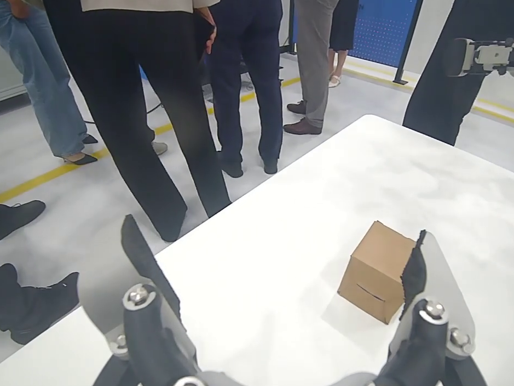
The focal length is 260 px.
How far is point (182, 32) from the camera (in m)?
0.708
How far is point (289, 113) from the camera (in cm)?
220.5
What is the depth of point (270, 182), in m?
0.524
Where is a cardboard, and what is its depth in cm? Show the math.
Location: (371, 283)
Opposite edges: (361, 308), (401, 234)
Apparent span = √((401 − 361)² + (308 − 234)²) = 84 px
Actual span ≈ 11.0 cm
Depth = focal length × actual span ÷ apparent span = 260 × 11.0 ÷ 84 = 34.0 cm
